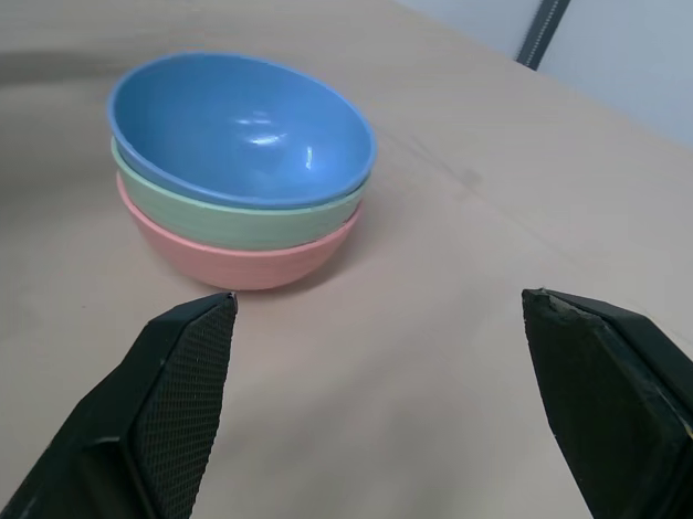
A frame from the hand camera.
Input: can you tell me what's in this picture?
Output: a blue bowl, a green bowl and a pink bowl are stacked on a pale surface, with the two dark jaws of an open gripper in front.
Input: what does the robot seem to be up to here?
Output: it looks like the gripper is stacking or unstacking some bowls.
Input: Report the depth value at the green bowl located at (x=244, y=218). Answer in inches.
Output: Depth: 8 in.
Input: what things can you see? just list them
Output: blue, green and pink bowls, gripper jaws, pale surface
